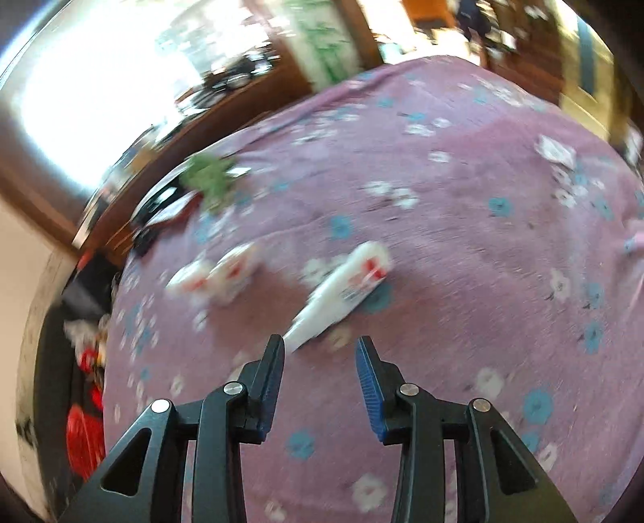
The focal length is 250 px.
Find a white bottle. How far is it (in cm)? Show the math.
Location: (349, 284)
Edges: (320, 284), (349, 312)
Span in the image = sqrt((349 - 320)^2 + (312 - 284)^2) = 40 px
Actual span ≈ 2.9 cm
Distance from the camera = focal length * actual span / span in the image = 250 * 2.9 / 40 = 18.1 cm
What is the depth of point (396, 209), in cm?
21.1
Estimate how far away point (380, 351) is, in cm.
15.9
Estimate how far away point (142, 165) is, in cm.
60.1
